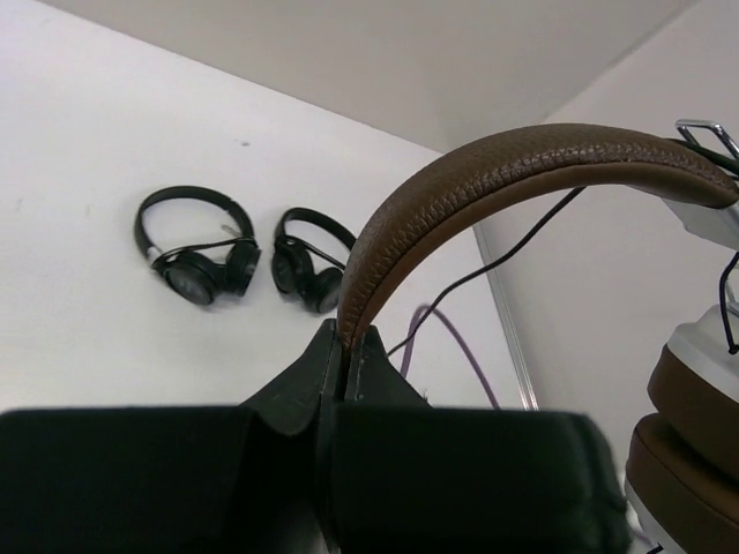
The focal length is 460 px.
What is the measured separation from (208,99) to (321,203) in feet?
0.781

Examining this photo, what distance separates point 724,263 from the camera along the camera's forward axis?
701 millimetres

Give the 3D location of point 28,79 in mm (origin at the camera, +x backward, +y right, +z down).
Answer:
(-551, -419, -248)

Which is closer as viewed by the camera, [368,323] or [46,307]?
[368,323]

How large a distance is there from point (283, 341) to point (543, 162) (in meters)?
0.540

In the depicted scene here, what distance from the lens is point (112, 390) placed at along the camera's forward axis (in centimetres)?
46.8

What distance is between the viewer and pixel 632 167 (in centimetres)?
10.8

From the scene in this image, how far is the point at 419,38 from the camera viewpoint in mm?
756

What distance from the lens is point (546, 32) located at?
78.0cm

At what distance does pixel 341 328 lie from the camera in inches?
4.74

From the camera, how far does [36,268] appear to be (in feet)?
1.549

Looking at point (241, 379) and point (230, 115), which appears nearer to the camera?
point (241, 379)

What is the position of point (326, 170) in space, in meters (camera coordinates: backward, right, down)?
(-0.800, -0.076, -0.196)

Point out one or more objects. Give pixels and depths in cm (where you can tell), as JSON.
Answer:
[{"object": "headband", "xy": [520, 162], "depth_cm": 10.6}, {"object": "thin black cable", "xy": [497, 263]}]

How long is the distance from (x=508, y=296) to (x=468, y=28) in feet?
1.805

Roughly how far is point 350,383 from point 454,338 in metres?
0.743

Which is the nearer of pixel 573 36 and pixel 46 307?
pixel 46 307

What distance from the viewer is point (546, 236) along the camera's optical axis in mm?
963
